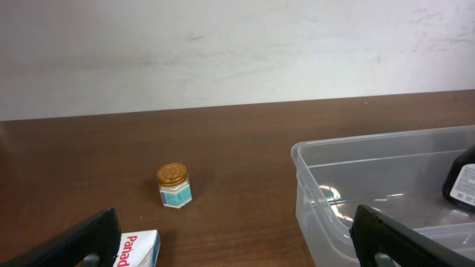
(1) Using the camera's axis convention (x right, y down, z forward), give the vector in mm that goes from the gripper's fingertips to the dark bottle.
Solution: (275, 30, 201)
